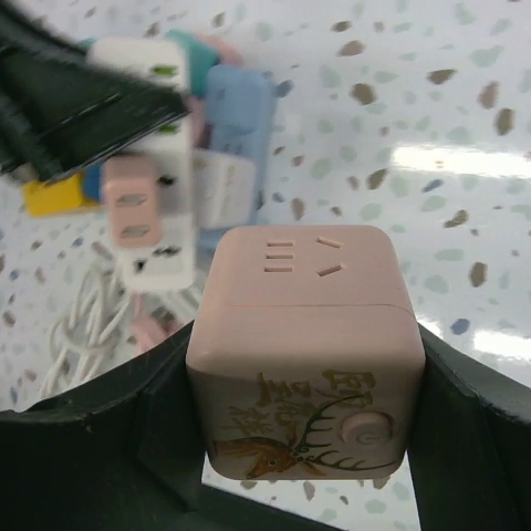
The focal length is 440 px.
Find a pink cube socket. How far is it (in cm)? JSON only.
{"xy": [304, 321], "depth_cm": 10.3}
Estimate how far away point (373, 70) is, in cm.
35.5
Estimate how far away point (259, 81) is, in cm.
35.0
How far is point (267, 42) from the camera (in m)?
0.38
